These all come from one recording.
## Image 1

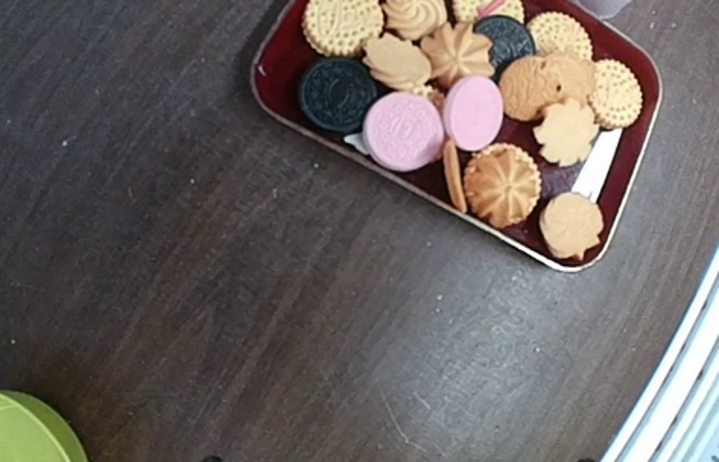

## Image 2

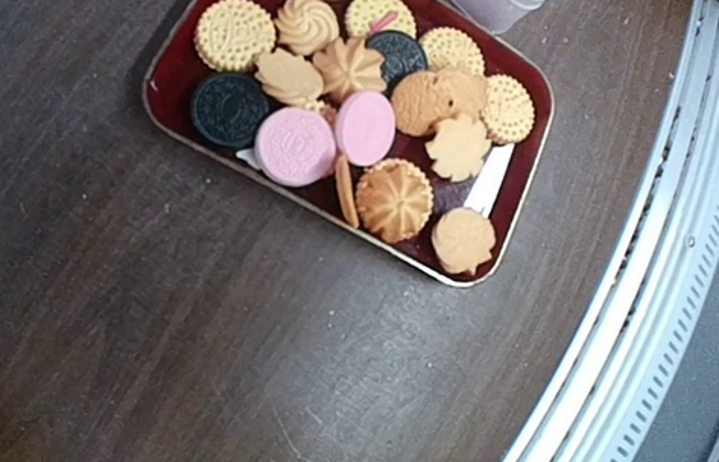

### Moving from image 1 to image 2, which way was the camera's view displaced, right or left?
right

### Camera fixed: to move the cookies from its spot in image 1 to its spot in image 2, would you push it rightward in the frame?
no

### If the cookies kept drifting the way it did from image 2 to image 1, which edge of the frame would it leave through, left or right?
right

